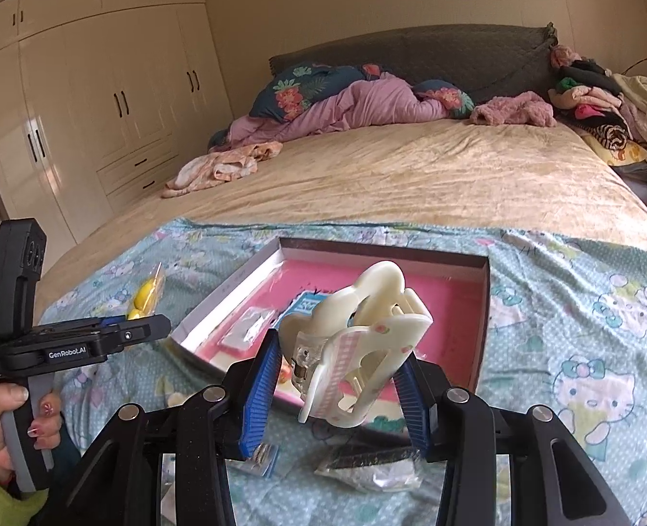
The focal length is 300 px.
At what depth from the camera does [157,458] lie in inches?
2.33

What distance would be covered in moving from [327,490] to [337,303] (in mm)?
177

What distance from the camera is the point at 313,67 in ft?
4.610

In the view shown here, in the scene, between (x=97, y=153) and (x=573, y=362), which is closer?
(x=573, y=362)

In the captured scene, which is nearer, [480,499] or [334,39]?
[480,499]

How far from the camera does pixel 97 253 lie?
76.2 centimetres

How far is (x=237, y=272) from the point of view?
0.384 metres

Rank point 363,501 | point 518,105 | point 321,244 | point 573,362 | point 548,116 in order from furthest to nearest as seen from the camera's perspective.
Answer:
point 518,105 → point 548,116 → point 321,244 → point 573,362 → point 363,501

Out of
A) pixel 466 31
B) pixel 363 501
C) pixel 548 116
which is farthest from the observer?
pixel 466 31

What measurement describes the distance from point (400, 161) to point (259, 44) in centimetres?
231.3

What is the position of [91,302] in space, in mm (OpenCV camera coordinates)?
(-488, 81, 478)

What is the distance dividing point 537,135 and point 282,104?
3.816 ft

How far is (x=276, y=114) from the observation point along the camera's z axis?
134.3 centimetres

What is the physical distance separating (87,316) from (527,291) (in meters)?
0.717

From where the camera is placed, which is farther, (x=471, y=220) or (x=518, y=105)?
(x=518, y=105)

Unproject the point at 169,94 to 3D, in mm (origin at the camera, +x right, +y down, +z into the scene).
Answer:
(-1367, -1467, 2038)

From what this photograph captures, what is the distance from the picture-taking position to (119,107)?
1671 mm

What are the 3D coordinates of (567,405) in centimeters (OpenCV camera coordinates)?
(19.8, 11.7, 15.9)

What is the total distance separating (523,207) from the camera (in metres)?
0.452

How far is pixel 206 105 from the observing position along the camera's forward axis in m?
2.433

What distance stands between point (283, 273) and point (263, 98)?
1.255m

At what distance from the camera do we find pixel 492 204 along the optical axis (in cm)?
48.3

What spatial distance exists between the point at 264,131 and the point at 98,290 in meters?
1.212
